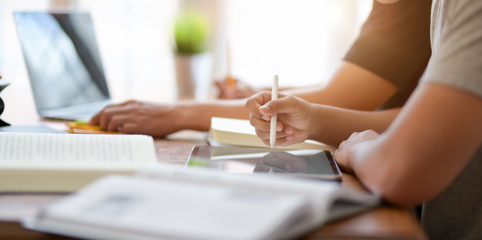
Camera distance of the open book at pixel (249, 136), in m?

0.837m

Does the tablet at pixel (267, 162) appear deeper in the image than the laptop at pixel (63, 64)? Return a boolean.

false

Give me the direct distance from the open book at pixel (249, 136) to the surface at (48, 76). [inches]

17.8in

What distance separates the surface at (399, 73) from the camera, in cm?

93.9cm

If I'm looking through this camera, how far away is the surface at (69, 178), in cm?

61.4cm

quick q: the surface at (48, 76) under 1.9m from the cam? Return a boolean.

true

